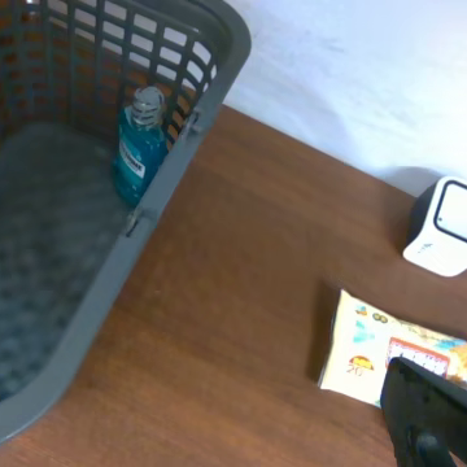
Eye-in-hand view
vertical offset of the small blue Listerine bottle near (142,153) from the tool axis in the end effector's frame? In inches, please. Move 2.2 in down.
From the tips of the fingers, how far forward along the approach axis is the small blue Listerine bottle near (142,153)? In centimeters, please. 39.2 cm in the pointing direction.
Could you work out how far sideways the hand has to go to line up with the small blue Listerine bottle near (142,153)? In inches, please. 1.6 in to the left, roughly.
